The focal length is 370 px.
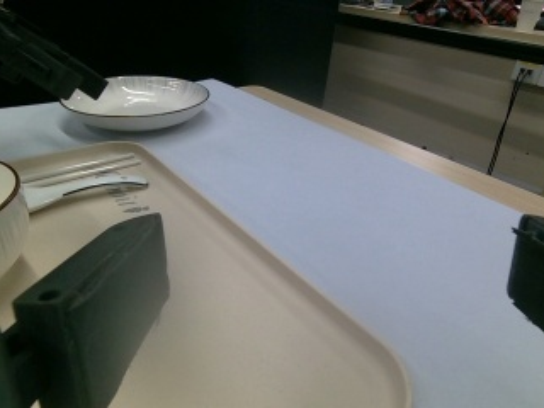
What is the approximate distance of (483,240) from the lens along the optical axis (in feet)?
0.983

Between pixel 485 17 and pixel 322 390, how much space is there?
159.4 centimetres

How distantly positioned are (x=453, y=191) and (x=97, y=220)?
1.091ft

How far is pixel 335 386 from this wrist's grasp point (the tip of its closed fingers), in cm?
11.8

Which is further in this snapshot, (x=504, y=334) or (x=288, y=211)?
(x=288, y=211)

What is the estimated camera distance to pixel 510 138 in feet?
4.348

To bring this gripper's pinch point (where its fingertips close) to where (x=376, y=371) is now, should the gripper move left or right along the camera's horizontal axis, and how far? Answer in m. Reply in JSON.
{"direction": "right", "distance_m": 0.038}

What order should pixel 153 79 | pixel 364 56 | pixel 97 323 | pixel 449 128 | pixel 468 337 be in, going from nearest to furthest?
pixel 97 323, pixel 468 337, pixel 153 79, pixel 449 128, pixel 364 56

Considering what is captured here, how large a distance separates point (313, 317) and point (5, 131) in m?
0.433

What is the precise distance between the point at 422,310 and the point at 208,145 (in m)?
0.303

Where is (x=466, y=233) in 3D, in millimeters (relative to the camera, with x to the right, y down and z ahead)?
(169, 26, 307)

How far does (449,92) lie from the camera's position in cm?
143.8

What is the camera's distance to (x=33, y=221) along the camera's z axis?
11.88 inches

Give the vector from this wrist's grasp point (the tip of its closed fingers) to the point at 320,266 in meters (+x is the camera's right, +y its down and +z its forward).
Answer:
(0.018, 0.039, 0.159)

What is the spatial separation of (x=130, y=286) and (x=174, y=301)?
6.65 inches

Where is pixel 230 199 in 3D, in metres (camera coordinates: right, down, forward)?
(-0.037, -0.004, 0.344)

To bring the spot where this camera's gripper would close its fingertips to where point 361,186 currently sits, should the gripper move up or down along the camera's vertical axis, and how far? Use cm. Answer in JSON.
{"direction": "up", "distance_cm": 2.5}

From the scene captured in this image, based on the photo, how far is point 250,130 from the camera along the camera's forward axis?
1.595 ft

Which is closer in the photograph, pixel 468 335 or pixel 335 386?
pixel 335 386

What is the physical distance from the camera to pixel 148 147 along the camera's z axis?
1.427ft

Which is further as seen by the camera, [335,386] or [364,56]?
[364,56]

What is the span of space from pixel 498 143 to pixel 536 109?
0.575 feet

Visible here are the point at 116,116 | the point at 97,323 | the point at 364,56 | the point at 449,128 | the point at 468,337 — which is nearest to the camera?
the point at 97,323

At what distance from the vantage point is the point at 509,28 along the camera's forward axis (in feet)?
3.985

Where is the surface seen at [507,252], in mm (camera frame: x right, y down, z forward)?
(193, 40, 286)

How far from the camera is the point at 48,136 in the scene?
445 millimetres

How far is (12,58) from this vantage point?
284 millimetres
